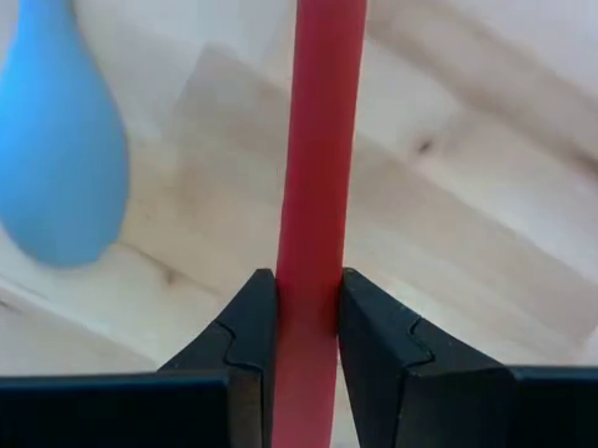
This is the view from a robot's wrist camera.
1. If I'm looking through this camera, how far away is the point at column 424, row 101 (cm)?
15.9 cm.
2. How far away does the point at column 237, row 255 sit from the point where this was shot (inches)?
6.8 in.
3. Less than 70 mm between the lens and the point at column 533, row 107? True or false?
False.
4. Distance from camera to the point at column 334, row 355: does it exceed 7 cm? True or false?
True.
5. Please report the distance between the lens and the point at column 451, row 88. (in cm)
15.9 cm.
